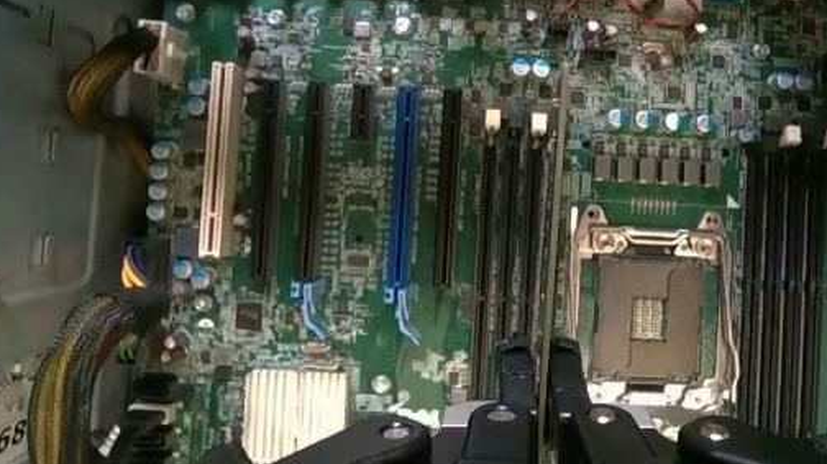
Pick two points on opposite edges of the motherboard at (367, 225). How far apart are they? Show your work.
Real size ≈ 27.6 cm
Endpoints: (150, 234), (748, 211)
Size in the image = √((748 − 150)² + (234 − 211)²) = 598 px
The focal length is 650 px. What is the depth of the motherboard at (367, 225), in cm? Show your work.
Distance = focal length × real size ÷ size in the image = 650 × 27.6 ÷ 598 = 30.0 cm
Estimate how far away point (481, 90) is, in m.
0.30
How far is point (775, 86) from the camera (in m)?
0.30
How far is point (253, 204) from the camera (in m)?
0.29
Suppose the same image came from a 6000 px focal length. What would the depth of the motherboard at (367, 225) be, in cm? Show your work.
Distance = focal length × real size ÷ size in the image = 6000 × 27.6 ÷ 598 = 276.9 cm
